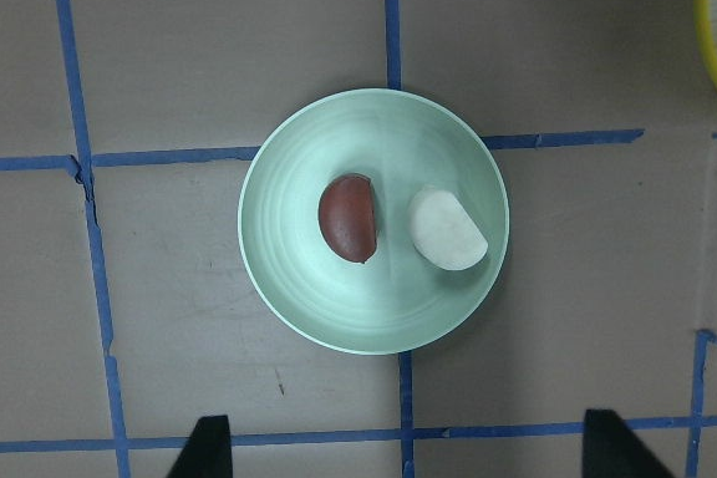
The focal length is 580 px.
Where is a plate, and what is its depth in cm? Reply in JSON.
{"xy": [392, 304], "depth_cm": 45.5}
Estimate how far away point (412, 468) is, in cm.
49.0
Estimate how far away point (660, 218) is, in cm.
44.8
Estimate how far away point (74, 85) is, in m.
0.431
